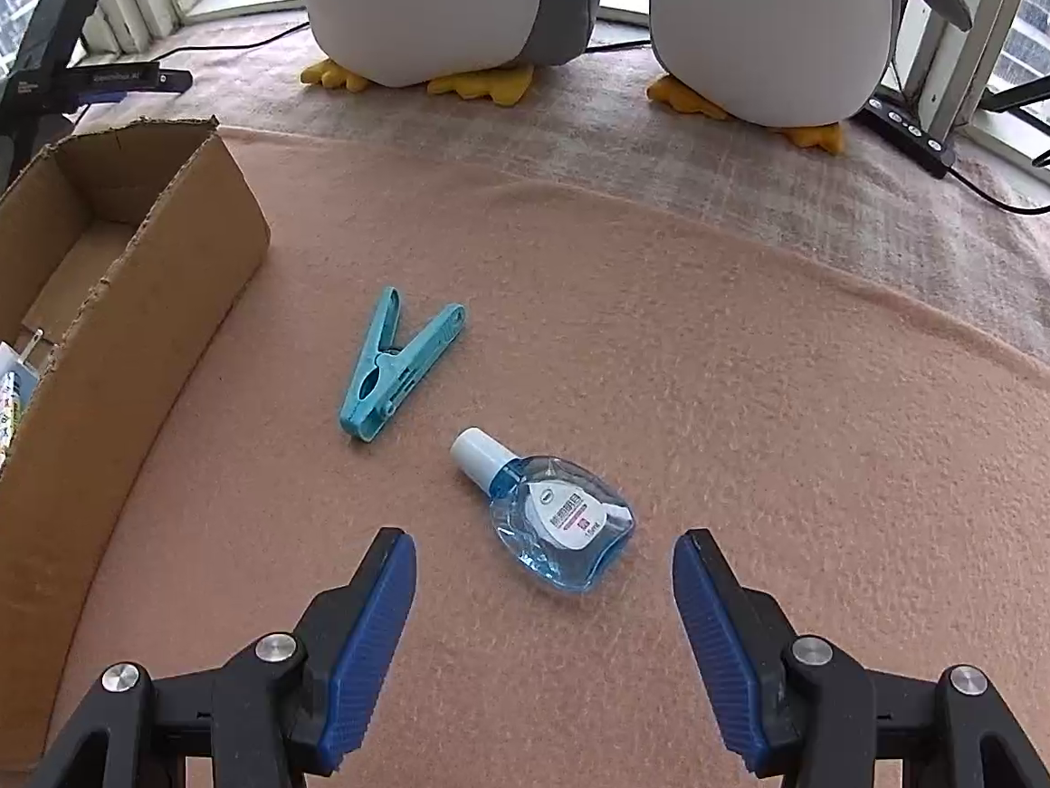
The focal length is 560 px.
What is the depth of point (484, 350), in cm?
18.6
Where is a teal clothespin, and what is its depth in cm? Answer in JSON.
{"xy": [386, 373], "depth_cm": 16.9}
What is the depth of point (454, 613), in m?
0.145
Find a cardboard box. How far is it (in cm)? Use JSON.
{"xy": [114, 201], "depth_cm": 22.0}
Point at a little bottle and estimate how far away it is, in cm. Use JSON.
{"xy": [551, 512], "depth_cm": 14.1}
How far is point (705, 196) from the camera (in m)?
0.220
